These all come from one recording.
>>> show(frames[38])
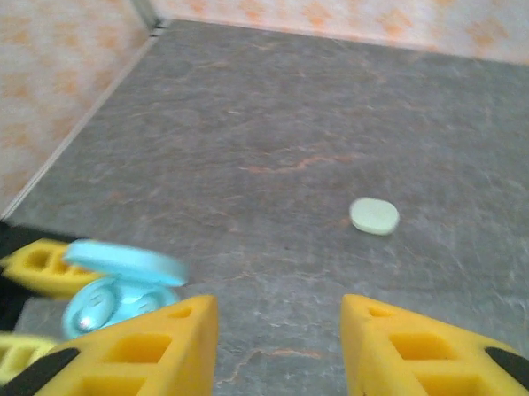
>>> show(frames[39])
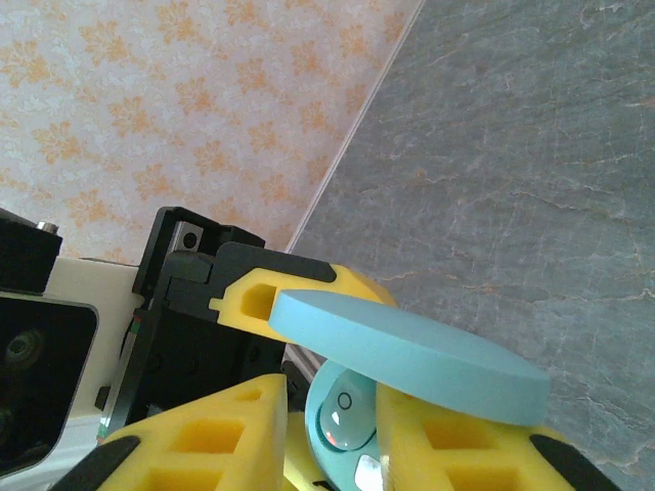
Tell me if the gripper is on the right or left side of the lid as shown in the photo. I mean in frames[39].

Left.

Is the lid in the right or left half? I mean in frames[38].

Left.

